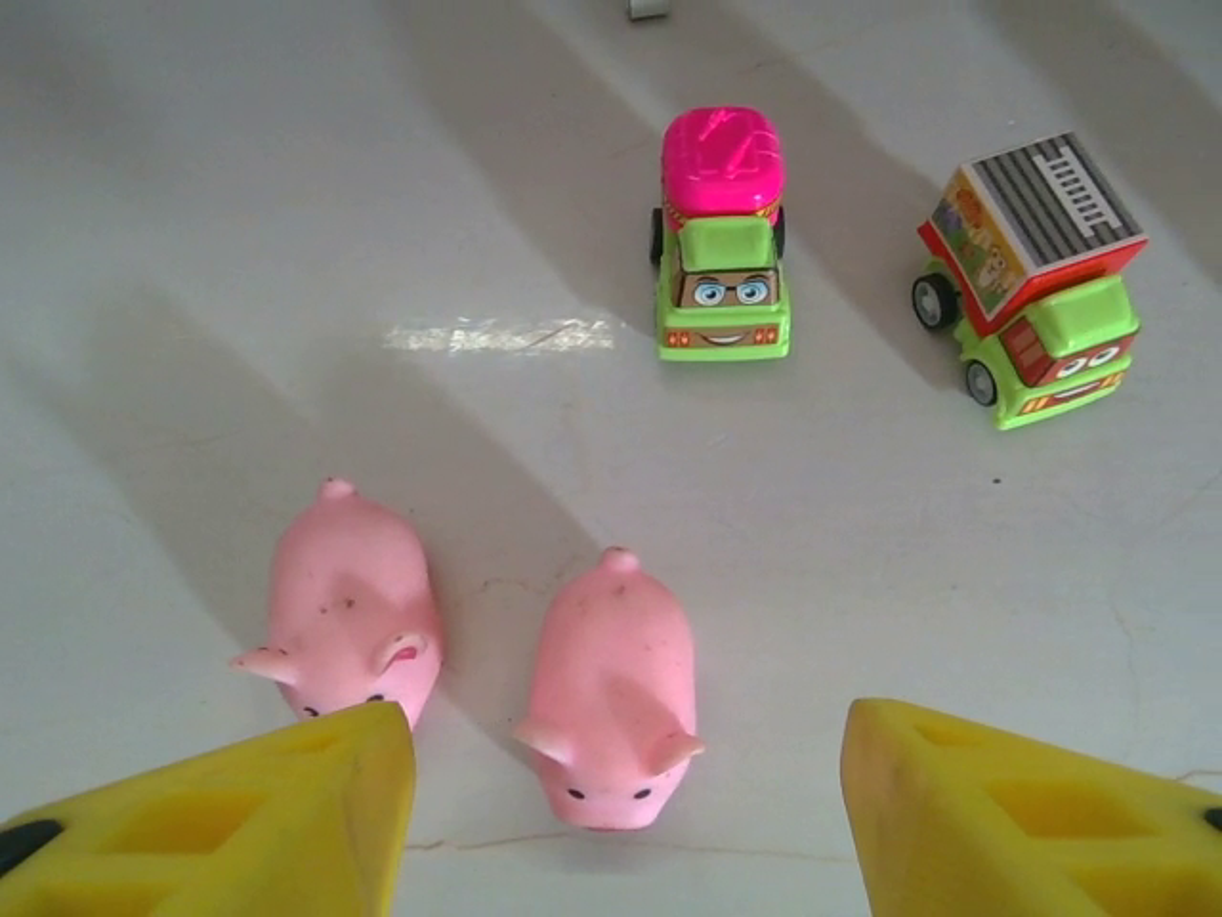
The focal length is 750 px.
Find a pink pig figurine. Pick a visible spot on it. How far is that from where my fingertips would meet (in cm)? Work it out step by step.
Where the fingertips would meet: at (624, 737), depth ~ 9.4 cm
Pink pig figurine: at (608, 726), depth ~ 12.6 cm
Forward = object depth - fingertip depth = 12.6 - 9.4 = 3.2 cm
Right of the fingertips ~ -0.2 cm
Down from the fingertips ~ 1.0 cm
Distance = sqrt(forward**2 + right**2 + down**2) = sqrt(3.2**2 + (-0.2)**2 + 1.0**2) = 3.4 cm
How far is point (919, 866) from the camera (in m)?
0.071
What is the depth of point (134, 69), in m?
0.215
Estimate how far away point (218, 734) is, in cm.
15.2
